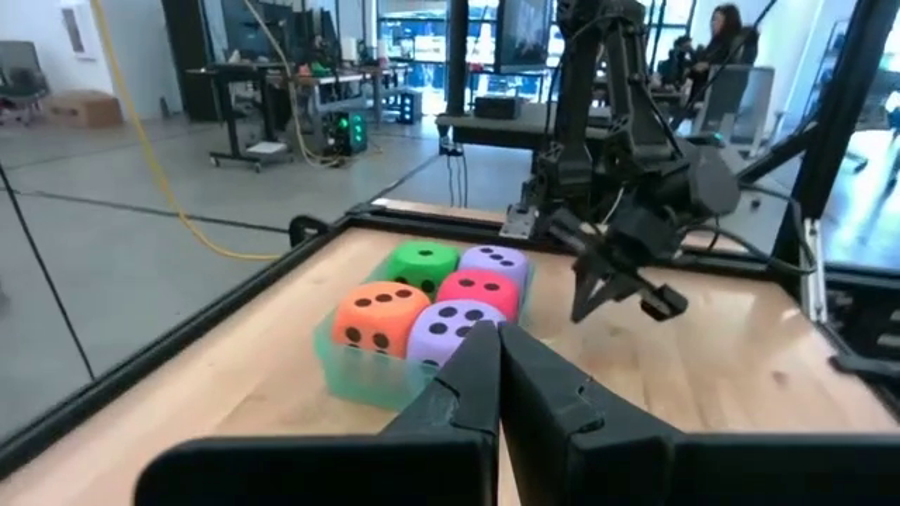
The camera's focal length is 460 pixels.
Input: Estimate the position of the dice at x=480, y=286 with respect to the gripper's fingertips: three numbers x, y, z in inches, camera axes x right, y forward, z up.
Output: (0.7, 14.7, -0.4)
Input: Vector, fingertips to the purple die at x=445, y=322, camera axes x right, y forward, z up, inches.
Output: (-0.7, 11.6, -1.5)
